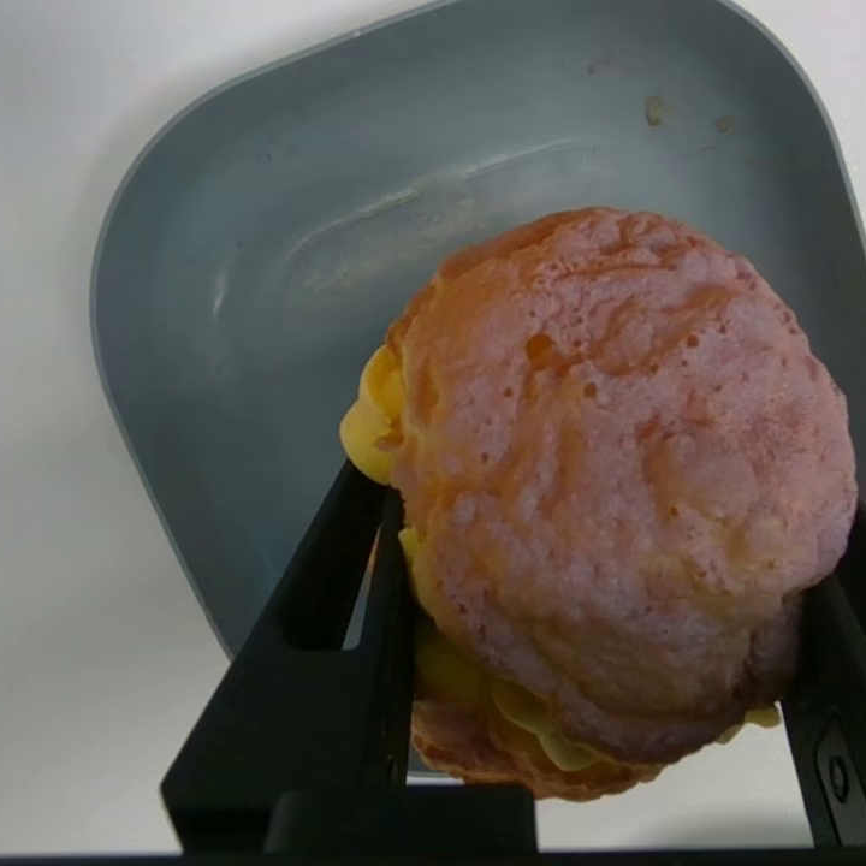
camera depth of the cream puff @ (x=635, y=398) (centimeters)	9.1
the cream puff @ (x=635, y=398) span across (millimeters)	57
